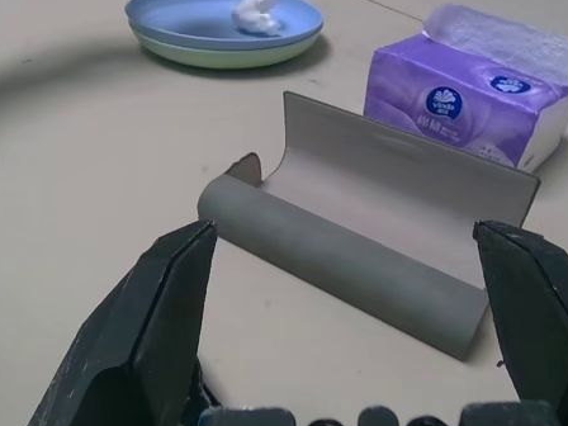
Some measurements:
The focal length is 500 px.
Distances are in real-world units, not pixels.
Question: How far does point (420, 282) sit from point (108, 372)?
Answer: 16.3 cm.

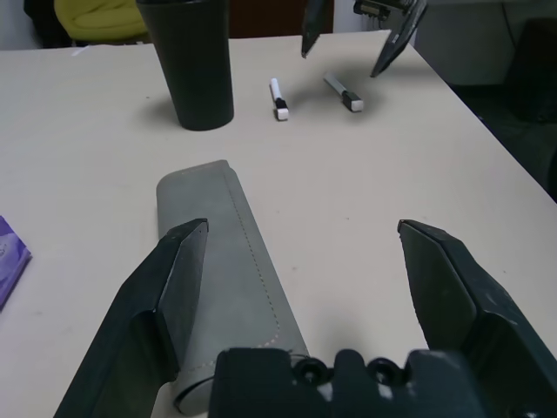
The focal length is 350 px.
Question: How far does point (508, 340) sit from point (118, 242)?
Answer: 22.5 cm.

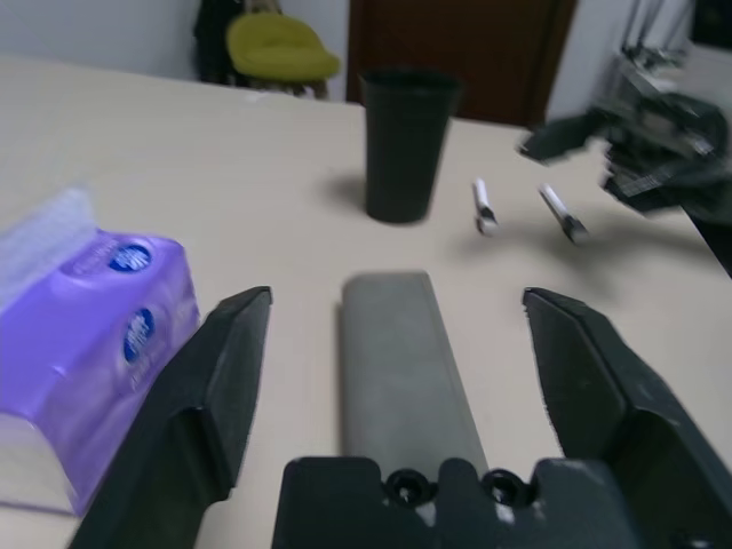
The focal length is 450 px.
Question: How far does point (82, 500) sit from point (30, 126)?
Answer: 55.0 cm.

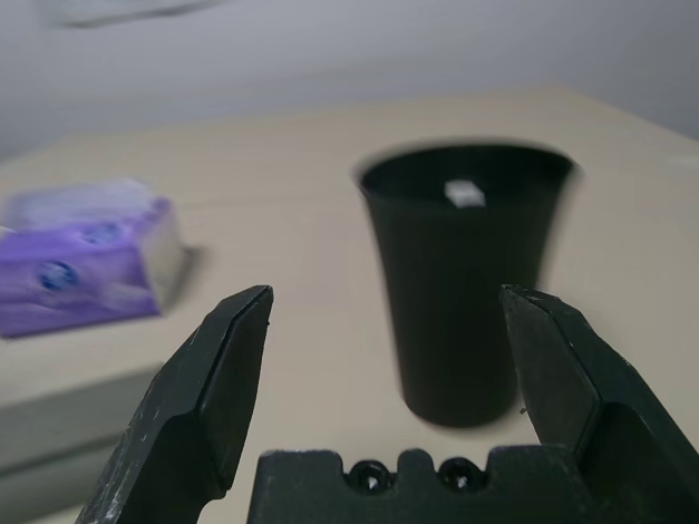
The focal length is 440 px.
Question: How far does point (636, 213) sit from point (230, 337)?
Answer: 40.6 cm.

